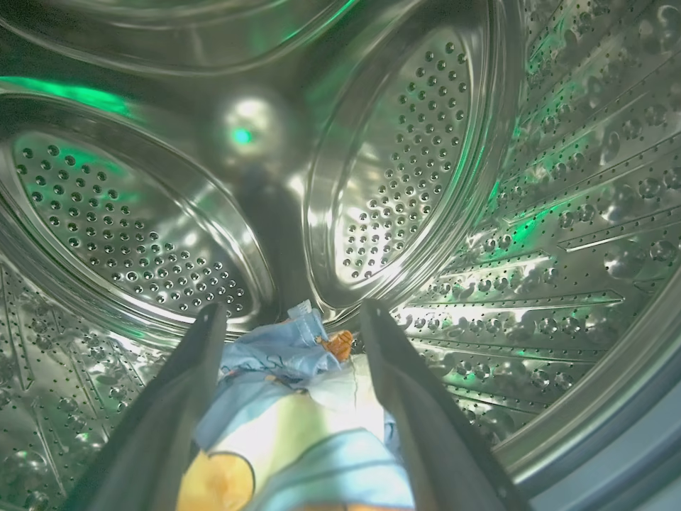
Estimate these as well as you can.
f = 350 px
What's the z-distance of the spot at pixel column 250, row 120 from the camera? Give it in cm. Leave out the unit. 31.7
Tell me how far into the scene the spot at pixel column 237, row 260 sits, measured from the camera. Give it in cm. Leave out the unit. 35.8
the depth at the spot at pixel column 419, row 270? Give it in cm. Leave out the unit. 39.7
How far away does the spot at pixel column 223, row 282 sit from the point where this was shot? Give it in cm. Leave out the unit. 35.7
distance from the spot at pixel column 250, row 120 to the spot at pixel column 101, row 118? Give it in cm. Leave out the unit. 13.3
